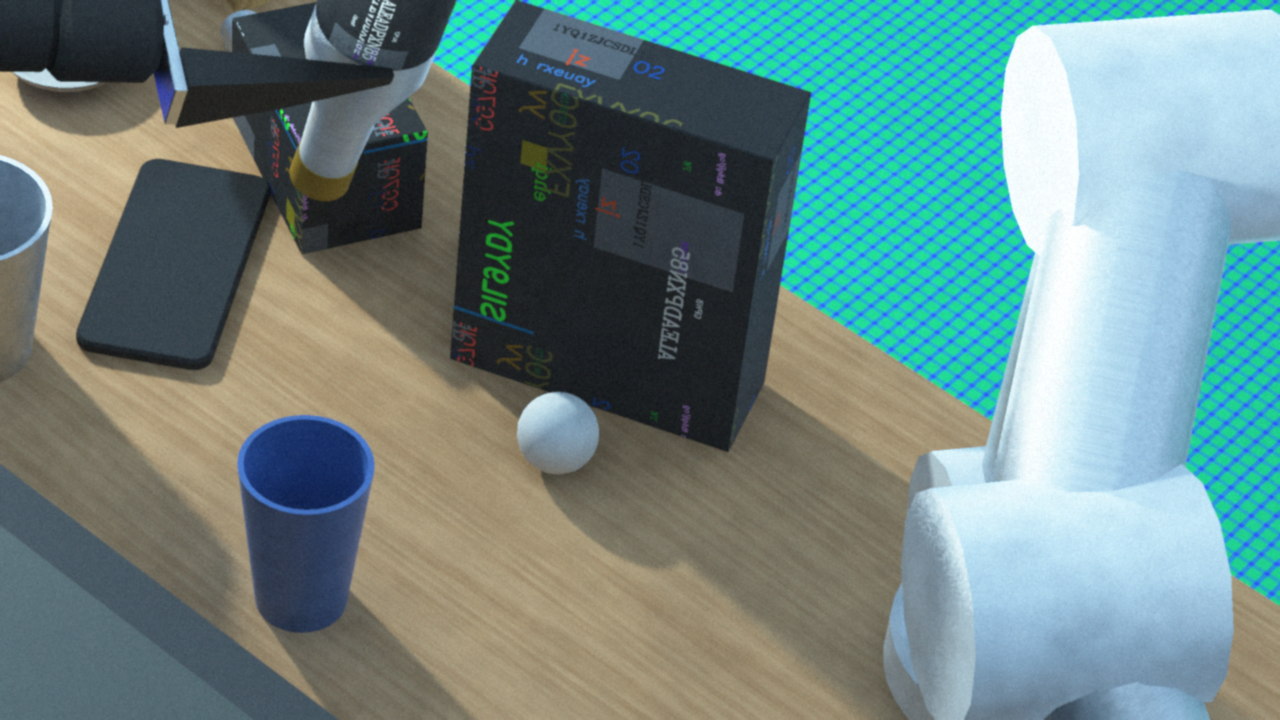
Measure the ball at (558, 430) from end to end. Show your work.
Real size ≈ 4.2 cm
Edges: (558, 392), (558, 473)
Size in pixels = 473 − 392 = 81 px
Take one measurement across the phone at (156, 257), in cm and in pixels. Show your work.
Real size ≈ 7.6 cm
Edges: (111, 242), (238, 286)
Size in pixels = √((238 − 111)² + (286 − 242)²) = 134 px
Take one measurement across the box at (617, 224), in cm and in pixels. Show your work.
Real size ≈ 17.3 cm
Edges: (463, 176), (781, 275)
Size in pixels = √((781 − 463)² + (275 − 176)²) = 333 px
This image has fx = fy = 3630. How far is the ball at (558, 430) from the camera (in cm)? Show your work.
Depth = focal length × real size ÷ size in pixels = 3630 × 4.2 ÷ 81 = 188.2 cm
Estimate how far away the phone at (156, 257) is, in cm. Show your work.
Depth = focal length × real size ÷ size in pixels = 3630 × 7.6 ÷ 134 = 205.9 cm
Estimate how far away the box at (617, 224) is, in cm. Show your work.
Depth = focal length × real size ÷ size in pixels = 3630 × 17.3 ÷ 333 = 188.6 cm
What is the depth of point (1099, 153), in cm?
150.4
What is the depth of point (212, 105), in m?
1.626
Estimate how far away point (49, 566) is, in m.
1.260
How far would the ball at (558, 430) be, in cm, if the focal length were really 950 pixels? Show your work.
Depth = focal length × real size ÷ size in pixels = 950 × 4.2 ÷ 81 = 49.3 cm
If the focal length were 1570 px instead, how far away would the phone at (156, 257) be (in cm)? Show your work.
Depth = focal length × real size ÷ size in pixels = 1570 × 7.6 ÷ 134 = 89.0 cm
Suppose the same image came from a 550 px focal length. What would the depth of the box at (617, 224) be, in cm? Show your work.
Depth = focal length × real size ÷ size in pixels = 550 × 17.3 ÷ 333 = 28.6 cm
